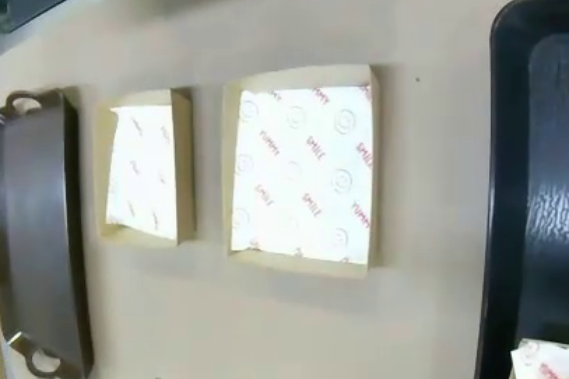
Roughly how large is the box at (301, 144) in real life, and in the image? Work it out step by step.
Real span ≈ 15.8 cm
Edge pixels: (301, 69), (301, 270)
Span in pixels = 270 - 69 = 201 px
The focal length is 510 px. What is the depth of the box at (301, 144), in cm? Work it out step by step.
Distance from the camera = focal length * real span / span in pixels = 510 * 15.8 / 201 = 40.1 cm
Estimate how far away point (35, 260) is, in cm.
67.5
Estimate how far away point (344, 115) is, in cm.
36.0
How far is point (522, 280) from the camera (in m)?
0.302
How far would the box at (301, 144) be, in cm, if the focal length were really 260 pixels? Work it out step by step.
Distance from the camera = focal length * real span / span in pixels = 260 * 15.8 / 201 = 20.4 cm
